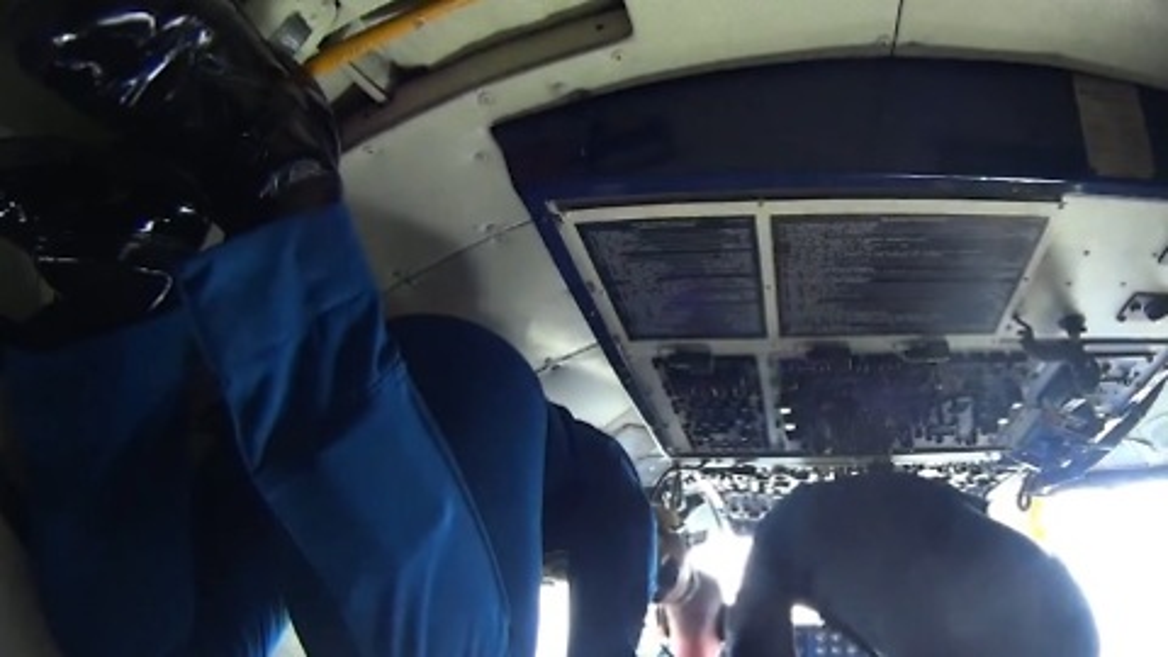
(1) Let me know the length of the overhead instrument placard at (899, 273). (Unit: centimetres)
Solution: 34.0 centimetres.
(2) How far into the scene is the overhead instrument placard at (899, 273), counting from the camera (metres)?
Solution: 2.489 metres.
